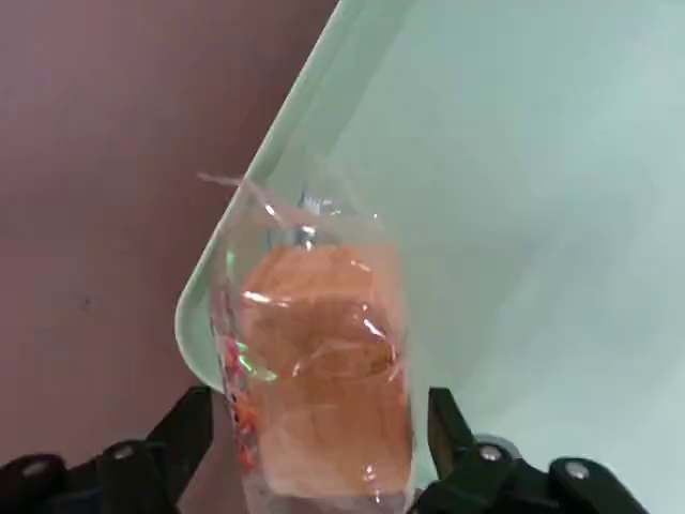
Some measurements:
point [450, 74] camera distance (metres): 0.177
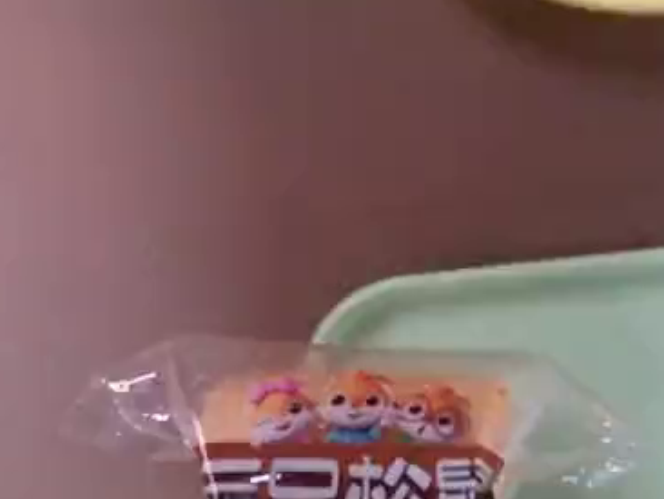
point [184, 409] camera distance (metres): 0.135
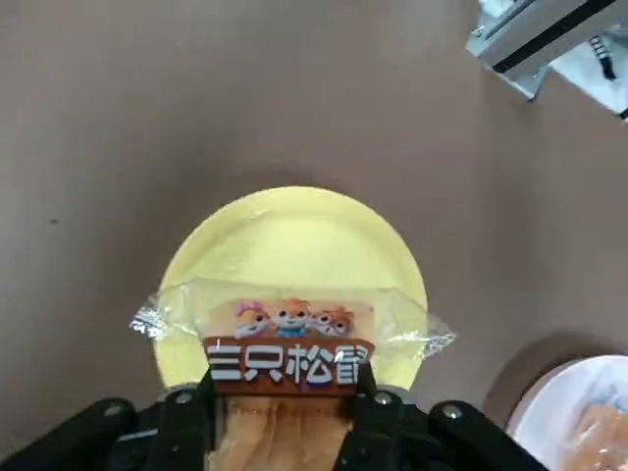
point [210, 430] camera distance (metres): 0.111
